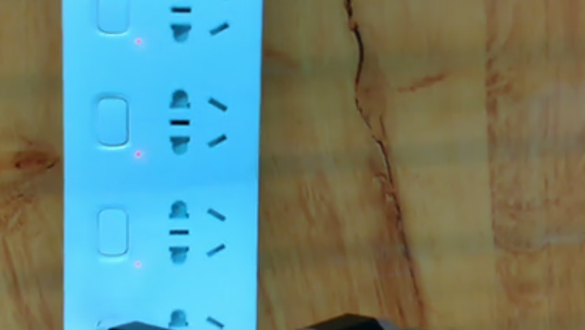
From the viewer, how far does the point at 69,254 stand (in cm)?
26.3

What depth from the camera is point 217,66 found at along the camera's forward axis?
0.263m

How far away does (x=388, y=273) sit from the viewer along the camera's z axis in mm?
311

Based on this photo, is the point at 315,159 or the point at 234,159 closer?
the point at 234,159

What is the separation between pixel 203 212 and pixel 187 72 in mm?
54

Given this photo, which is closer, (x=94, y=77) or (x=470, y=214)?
(x=94, y=77)

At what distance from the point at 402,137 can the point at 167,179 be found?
104 mm

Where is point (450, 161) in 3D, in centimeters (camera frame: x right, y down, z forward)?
(6.8, -0.2, 30.9)

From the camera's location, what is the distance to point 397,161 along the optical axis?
1.003ft

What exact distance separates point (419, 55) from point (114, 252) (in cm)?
15.0

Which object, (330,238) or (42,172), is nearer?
(42,172)

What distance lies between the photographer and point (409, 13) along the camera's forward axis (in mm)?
298

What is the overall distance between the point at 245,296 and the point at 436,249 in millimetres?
91

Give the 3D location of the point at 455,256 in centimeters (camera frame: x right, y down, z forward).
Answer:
(7.1, 4.0, 31.4)

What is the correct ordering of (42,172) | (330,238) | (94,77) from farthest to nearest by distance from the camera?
(330,238) → (42,172) → (94,77)

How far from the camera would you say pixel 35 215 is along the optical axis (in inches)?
11.33

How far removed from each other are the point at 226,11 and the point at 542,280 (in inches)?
7.21

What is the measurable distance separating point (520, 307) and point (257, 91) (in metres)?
0.156

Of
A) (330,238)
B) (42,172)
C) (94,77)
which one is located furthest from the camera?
(330,238)

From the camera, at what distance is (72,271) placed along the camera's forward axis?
264 mm

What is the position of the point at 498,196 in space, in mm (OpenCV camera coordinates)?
(90, 14, 314)

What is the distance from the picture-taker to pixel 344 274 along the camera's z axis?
309 mm

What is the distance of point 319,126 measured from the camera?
300mm
